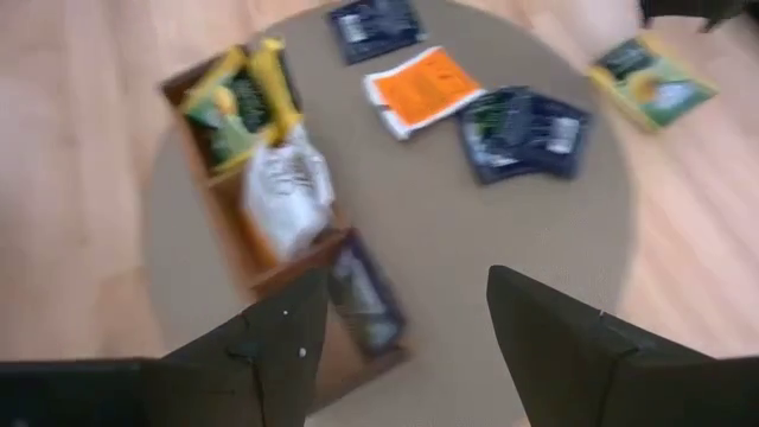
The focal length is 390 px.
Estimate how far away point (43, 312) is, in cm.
29.1
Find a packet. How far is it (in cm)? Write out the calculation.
Pixel: (418, 93)
Opposite edges: (379, 111), (459, 67)
Size in pixels = sqrt((459 - 379)**2 + (111 - 67)**2) = 91 px
Physical size ~ 7.9 cm
Distance = focal length * physical size / size in pixels = 390 * 7.9 / 91 = 33.9 cm
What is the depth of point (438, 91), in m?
0.314
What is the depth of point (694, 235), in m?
0.261
